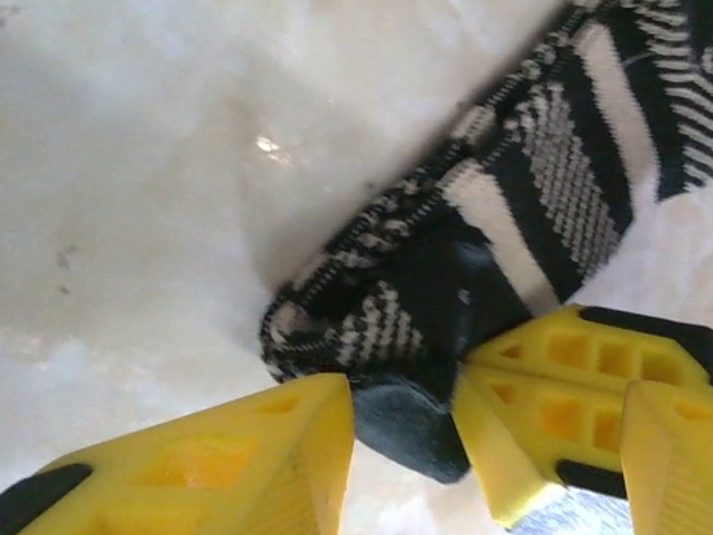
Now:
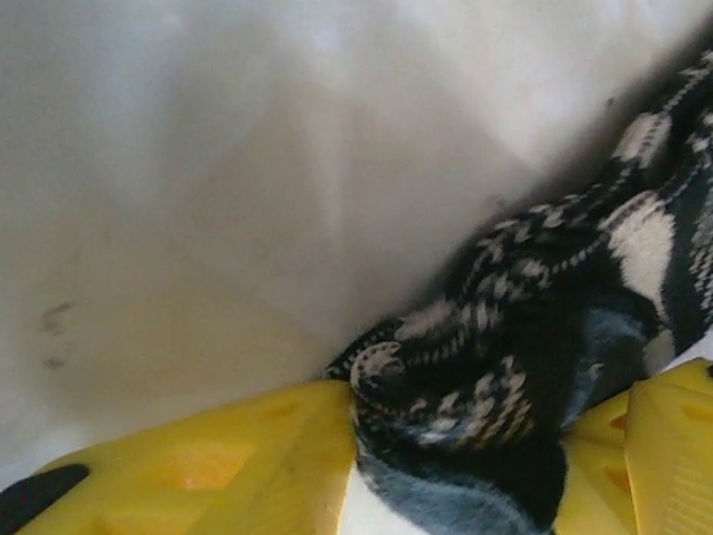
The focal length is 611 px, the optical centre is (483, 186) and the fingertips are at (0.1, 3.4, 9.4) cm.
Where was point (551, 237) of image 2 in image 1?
[417, 203]
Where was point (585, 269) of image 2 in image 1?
[431, 216]
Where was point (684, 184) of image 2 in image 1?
[497, 152]
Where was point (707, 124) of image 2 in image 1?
[517, 110]
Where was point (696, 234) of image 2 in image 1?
[543, 197]
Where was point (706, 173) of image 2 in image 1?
[518, 145]
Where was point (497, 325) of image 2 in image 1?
[371, 265]
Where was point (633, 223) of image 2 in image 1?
[461, 181]
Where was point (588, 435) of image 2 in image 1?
[481, 362]
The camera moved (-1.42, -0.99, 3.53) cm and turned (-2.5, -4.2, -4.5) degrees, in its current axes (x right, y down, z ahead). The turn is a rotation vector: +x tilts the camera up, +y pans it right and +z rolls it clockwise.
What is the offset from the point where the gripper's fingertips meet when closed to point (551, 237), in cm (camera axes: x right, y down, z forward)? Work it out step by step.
In image 1: (417, 203)
Lens distortion: small
Corrected for the turn = (417, 203) rotated by (2.5, 4.2, 4.5) degrees = (462, 173)
Disparity in x = 462 - 551 = -89 px
Pixels from centre = 462 - 483 = -21 px
Depth = (focal length * move right - pixels from centre * move ahead) / disparity = (611 * (-1.42) - (-21) * 3.53) / (-89) = (-867.62 - (-74.13)) / (-89) = -793.49 / (-89) = 8.9 cm
Right of the camera = (x - centre x) * depth / focal length = (551 - 483) * 8.9 / 611 = 1.0 cm
Down from the camera = (y - centre y) * depth / focal length = (237 - 186) * 8.9 / 611 = 0.7 cm
Offset = (right, down, depth) - fingertips = (1.0, 0.7, 8.9) - (0.1, 3.4, 9.4) = (0.9, -2.7, -0.5) cm
If I closed now, would that point be between the fingertips? no
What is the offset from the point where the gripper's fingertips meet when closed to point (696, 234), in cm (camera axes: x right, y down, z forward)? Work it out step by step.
In image 1: (543, 197)
Lens distortion: small
Corrected for the turn = (543, 197) rotated by (2.5, 4.2, 4.5) degrees = (589, 177)
Disparity in x = 589 - 696 = -107 px
Pixels from centre = 589 - 483 = 106 px
Depth = (focal length * move right - pixels from centre * move ahead) / disparity = (611 * (-1.42) - 106 * 3.53) / (-107) = (-867.62 - 374.18) / (-107) = -1241.8 / (-107) = 11.6 cm
Right of the camera = (x - centre x) * depth / focal length = (696 - 483) * 11.6 / 611 = 4.0 cm
Down from the camera = (y - centre y) * depth / focal length = (234 - 186) * 11.6 / 611 = 0.9 cm
Offset = (right, down, depth) - fingertips = (4.0, 0.9, 11.6) - (0.1, 3.4, 9.4) = (3.9, -2.5, 2.2) cm
If I closed now, would that point be between the fingertips? no
